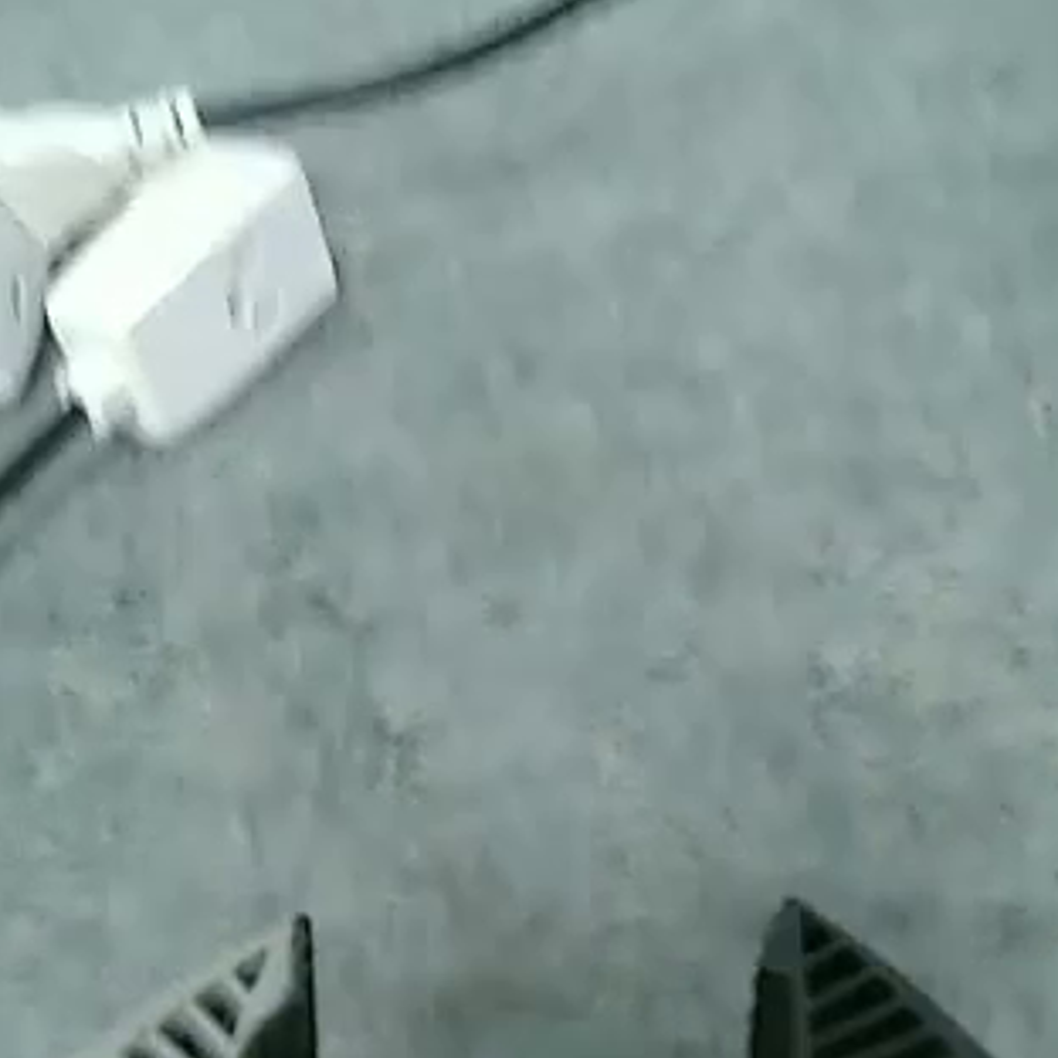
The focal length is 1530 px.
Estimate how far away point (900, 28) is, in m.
0.321
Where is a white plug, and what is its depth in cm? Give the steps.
Location: (198, 286)
Endpoints: (120, 213), (267, 367)
Size in pixels = sqrt((267 - 120)^2 + (367 - 213)^2) = 213 px
Physical size ≈ 3.4 cm
Depth = focal length * physical size / size in pixels = 1530 * 3.4 / 213 = 24.4 cm
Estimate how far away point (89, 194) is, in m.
0.270
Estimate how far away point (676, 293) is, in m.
0.276
